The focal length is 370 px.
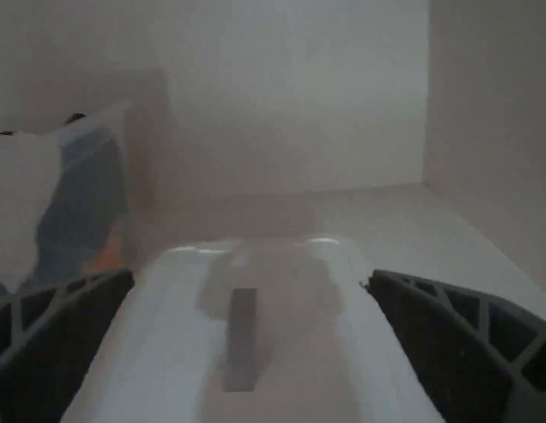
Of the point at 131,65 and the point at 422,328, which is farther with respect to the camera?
the point at 131,65

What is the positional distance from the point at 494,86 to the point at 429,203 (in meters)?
0.241

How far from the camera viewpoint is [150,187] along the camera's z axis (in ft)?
2.374

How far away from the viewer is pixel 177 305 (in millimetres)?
427

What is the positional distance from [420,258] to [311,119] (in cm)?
32.1

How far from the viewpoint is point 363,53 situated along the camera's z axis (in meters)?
0.630

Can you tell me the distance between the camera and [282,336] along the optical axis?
0.376 meters

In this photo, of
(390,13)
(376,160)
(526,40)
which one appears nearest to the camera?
(526,40)

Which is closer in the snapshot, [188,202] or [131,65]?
[131,65]

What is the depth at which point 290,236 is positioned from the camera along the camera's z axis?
0.578 metres

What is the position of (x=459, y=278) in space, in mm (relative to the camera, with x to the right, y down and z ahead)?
(231, 85, 453)

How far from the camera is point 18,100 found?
636 millimetres

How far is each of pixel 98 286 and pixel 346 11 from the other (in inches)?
25.49

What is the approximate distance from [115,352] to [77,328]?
0.322 metres

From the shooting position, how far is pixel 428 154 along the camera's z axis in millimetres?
698

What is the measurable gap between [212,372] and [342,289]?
0.178 m

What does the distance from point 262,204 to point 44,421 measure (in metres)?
0.626

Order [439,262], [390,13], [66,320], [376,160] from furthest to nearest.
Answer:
[376,160] > [390,13] > [439,262] > [66,320]

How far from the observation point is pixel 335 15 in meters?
0.601

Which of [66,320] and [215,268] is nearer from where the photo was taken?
[66,320]

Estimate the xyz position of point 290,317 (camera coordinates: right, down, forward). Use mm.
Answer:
(19, 114, 401)

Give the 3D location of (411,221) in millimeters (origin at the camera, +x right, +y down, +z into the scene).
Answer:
(224, 18, 597)

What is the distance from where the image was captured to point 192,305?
16.75 inches
